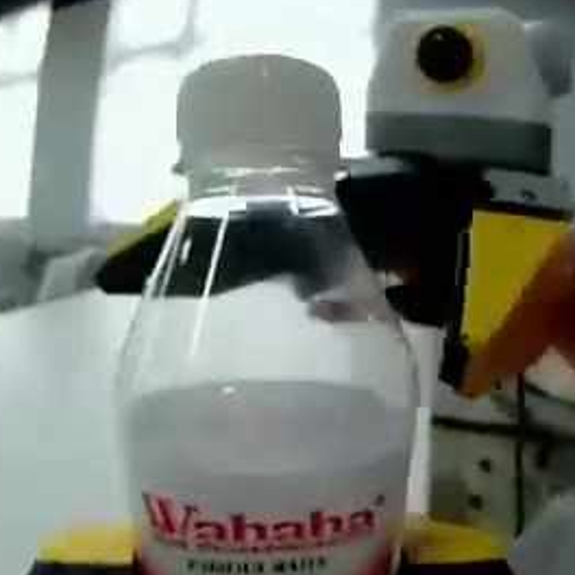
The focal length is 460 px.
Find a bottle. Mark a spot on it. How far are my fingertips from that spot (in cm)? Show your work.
Where the fingertips would meet: pixel (255, 505), depth ≈ 12.4 cm
Bottle: pixel (268, 408), depth ≈ 6.8 cm
Forward = object depth − fingertip depth = 6.8 − 12.4 = -5.6 cm
Right of the fingertips ≈ 0.3 cm
Down from the fingertips ≈ -3.8 cm
Distance = √(forward² + right² + down²) = √((-5.6)² + 0.3² + (-3.8)²) = 6.8 cm
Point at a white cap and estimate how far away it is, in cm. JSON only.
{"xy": [249, 99], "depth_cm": 7.8}
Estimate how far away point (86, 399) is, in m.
0.762
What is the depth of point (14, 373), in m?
0.834
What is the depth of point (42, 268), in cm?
247.0
